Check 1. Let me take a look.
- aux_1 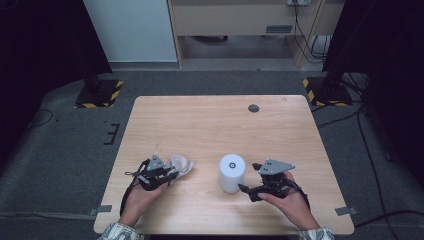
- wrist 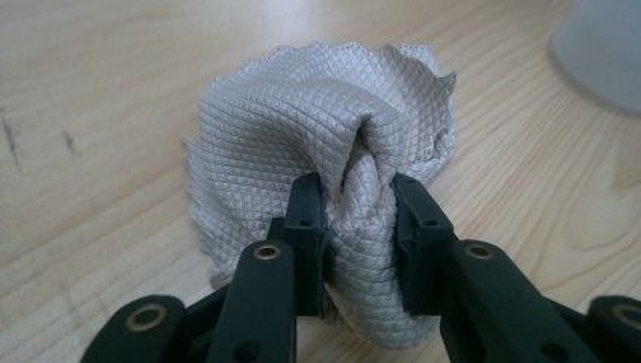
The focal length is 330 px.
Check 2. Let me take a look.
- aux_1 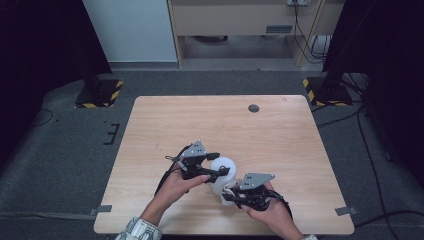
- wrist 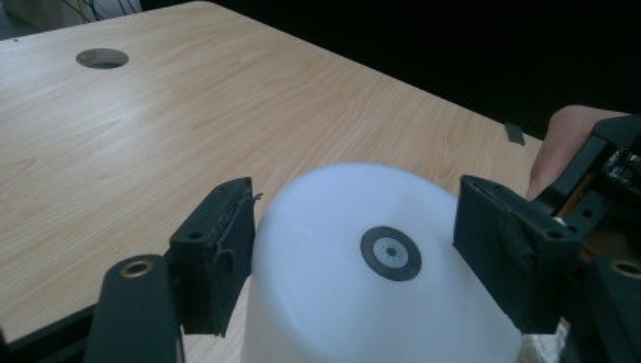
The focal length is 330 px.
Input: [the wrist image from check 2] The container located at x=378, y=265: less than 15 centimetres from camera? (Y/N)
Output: Y.
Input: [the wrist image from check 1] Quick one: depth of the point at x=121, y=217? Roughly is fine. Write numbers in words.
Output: Thirteen centimetres.
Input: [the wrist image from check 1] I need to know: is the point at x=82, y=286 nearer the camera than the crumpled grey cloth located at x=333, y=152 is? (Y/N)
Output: N.
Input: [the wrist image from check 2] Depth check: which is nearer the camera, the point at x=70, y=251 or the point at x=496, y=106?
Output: The point at x=70, y=251.
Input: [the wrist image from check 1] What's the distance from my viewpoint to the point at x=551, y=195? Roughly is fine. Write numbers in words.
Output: Fifteen centimetres.
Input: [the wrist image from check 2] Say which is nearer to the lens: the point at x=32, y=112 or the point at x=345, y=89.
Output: The point at x=32, y=112.
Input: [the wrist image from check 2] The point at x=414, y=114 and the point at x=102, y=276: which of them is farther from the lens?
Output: The point at x=414, y=114.
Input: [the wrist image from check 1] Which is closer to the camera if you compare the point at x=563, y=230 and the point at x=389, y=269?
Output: The point at x=389, y=269.
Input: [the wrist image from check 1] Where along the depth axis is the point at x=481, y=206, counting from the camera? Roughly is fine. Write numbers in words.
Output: Fourteen centimetres.
